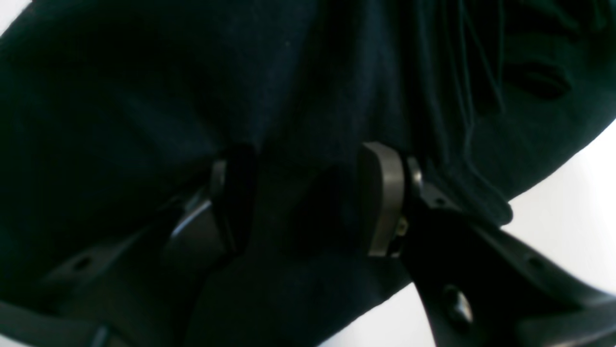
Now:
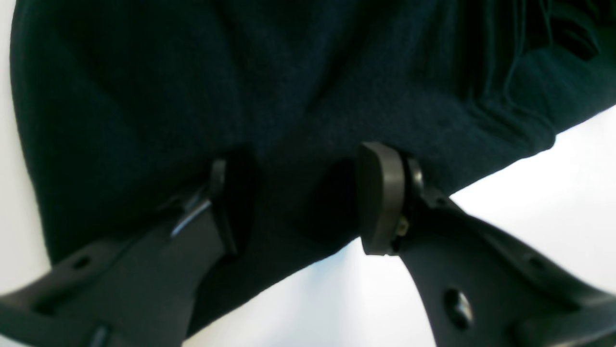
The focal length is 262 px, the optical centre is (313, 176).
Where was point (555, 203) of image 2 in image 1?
[548, 232]
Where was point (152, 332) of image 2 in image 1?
on the gripper
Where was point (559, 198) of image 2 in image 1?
[552, 227]
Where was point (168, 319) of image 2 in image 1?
on the gripper
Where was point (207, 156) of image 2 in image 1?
on the gripper
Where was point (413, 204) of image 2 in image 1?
on the gripper
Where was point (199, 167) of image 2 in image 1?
on the gripper
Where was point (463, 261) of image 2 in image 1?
on the gripper
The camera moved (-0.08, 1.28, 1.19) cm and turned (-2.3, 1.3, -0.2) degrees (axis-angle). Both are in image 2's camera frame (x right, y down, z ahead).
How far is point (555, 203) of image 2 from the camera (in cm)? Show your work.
Same point in image 1: (548, 232)
Lens distortion: small
Without the rotation = (548, 232) rotated by (2.3, -1.3, 0.2) degrees = (536, 221)
Disparity in x = 536 - 555 = -19 px
Pixels from centre = 536 - 313 = 223 px
Depth = (focal length * move right - pixels from centre * move ahead) / disparity = (262 * (-0.08) - 223 * 1.19) / (-19) = (-20.96 - 265.37) / (-19) = -286.33 / (-19) = 15.1 cm
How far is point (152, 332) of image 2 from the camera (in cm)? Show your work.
Same point in image 1: it moves with the camera, so can't triangulate
Estimated depth ~ 6.3 cm
